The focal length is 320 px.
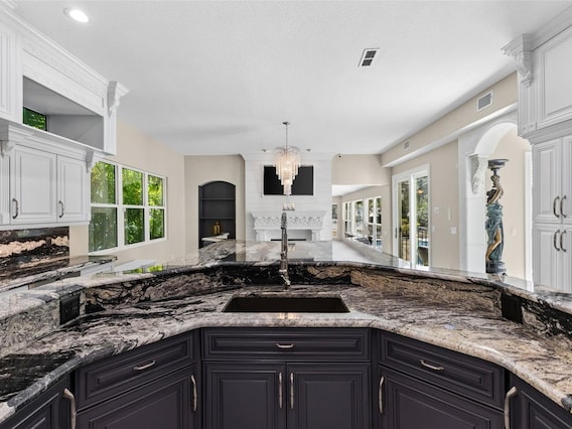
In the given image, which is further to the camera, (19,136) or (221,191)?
(221,191)

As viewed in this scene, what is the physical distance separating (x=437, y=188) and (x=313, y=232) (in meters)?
2.70

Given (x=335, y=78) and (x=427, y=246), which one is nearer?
(x=335, y=78)

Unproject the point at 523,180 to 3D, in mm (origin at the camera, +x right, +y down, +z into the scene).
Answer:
(3245, -463, 4576)

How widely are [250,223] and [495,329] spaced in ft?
20.0

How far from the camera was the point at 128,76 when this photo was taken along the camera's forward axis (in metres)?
3.10

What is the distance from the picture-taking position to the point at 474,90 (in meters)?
3.73

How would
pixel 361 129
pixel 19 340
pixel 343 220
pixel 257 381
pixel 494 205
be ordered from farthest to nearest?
pixel 343 220 → pixel 361 129 → pixel 494 205 → pixel 257 381 → pixel 19 340

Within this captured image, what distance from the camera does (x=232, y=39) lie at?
98.8 inches

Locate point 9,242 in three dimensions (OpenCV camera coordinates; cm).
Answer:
(-252, 25, 283)

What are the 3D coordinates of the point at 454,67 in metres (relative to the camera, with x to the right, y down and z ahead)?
(1.60, -1.39, 3.14)

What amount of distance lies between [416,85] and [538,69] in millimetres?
1112

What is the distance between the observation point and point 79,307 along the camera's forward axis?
152cm

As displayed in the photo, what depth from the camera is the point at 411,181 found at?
674cm

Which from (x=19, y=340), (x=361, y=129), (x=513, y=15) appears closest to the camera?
(x=19, y=340)

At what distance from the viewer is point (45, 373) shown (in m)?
0.97

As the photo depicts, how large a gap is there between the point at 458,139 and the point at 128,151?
4.92 m

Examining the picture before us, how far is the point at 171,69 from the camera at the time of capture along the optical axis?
3.00 meters

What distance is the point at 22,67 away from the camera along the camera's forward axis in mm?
2279

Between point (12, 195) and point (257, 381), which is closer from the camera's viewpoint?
point (257, 381)

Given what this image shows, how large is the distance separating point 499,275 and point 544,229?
1128 mm

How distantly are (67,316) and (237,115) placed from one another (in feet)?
11.6

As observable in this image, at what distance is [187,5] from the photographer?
2.09 metres
